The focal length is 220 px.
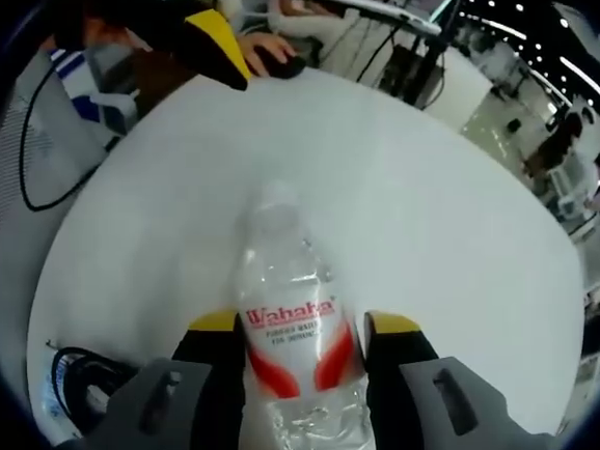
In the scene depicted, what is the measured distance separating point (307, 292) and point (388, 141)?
214 mm

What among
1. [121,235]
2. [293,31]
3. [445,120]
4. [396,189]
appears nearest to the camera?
[121,235]

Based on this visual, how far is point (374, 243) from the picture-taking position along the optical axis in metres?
0.166

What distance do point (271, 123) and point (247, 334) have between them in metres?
0.198

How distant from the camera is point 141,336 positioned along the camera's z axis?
0.354 ft

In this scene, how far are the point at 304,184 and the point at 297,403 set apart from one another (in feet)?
0.513

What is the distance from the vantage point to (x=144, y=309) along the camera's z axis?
0.384 feet

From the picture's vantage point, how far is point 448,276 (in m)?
0.162

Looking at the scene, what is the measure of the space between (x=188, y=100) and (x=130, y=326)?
25.4 cm

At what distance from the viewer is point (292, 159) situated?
0.630 feet

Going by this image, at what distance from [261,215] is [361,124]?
0.166 m

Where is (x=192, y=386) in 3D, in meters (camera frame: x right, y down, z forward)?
(-0.033, 0.050, 0.048)

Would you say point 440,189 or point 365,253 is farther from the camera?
point 440,189

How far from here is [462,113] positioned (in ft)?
3.969

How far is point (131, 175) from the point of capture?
0.526 feet

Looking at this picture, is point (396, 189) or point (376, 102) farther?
point (376, 102)

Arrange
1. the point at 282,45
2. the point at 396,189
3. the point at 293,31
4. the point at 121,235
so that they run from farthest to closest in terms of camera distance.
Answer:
the point at 293,31, the point at 282,45, the point at 396,189, the point at 121,235

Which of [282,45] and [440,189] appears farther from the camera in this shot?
[282,45]

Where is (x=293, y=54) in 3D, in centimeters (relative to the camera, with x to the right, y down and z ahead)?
(-1.1, -24.3, 24.6)

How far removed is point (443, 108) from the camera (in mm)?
1276

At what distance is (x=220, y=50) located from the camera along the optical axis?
0.070 metres

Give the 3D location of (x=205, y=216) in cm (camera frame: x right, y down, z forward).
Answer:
(-7.2, -0.6, 15.6)

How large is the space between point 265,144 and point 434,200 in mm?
180
